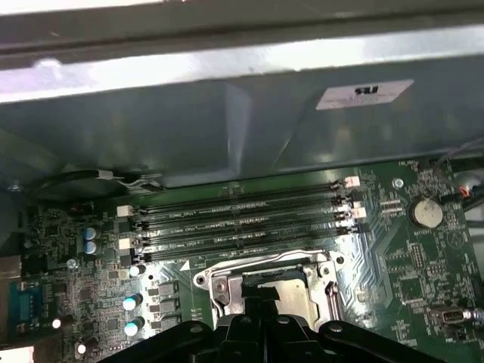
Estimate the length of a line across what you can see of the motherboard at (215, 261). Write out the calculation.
Actual size ≈ 29.8 cm
Edge pixels: (22, 262), (475, 261)
Size in pixels = √((475 − 22)² + (262 − 261)²) = 453 px
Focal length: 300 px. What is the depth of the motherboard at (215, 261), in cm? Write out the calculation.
Distance from the camera = focal length × actual size / size in pixels = 300 × 29.8 / 453 = 19.7 cm
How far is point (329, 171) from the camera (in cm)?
21.5
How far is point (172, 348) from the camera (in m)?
0.100
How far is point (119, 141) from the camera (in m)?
0.126
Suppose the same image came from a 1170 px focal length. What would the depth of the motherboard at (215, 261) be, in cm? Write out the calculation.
Distance from the camera = focal length × actual size / size in pixels = 1170 × 29.8 / 453 = 77.0 cm
